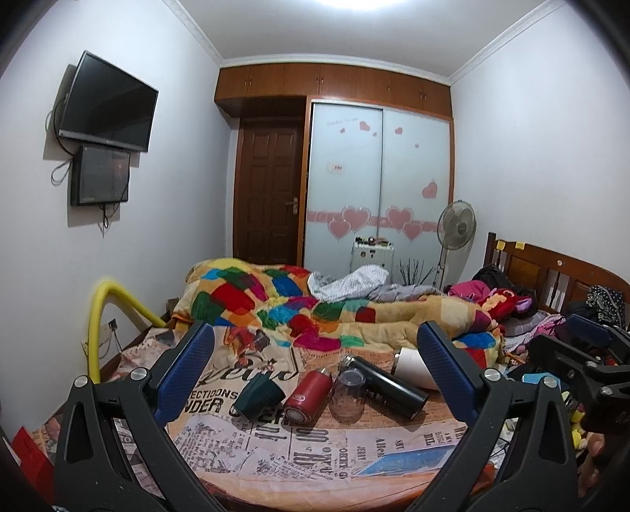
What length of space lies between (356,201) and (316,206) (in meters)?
0.391

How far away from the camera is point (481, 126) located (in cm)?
154.8

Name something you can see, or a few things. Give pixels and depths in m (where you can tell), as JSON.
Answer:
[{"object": "colourful patchwork quilt", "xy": [299, 311], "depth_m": 0.974}, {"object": "wooden headboard", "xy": [551, 272]}, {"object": "yellow padded rail", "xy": [99, 315]}, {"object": "black flask", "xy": [388, 384], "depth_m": 0.413}, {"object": "red flask", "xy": [307, 396], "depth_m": 0.386}, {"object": "newspaper-print cloth", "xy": [299, 441], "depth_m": 0.334}]

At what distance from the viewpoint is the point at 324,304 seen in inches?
41.43

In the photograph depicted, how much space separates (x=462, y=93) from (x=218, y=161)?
2815mm

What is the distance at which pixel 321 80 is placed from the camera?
6.588 ft

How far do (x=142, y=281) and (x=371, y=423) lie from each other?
1634 millimetres

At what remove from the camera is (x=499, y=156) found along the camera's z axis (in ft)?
4.536

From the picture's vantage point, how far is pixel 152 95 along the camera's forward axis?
1.035m

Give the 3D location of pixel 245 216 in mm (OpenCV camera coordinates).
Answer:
(-892, -483, 2974)

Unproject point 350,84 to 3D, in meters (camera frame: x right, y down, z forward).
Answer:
(0.356, -1.721, 2.008)

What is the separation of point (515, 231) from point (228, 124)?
319.8 centimetres

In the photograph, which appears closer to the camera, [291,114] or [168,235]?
[168,235]

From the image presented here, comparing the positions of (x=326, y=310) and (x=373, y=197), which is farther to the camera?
(x=373, y=197)

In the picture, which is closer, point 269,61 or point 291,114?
point 269,61

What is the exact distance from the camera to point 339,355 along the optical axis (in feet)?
2.291

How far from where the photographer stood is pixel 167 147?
4.845 ft

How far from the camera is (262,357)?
64.2cm
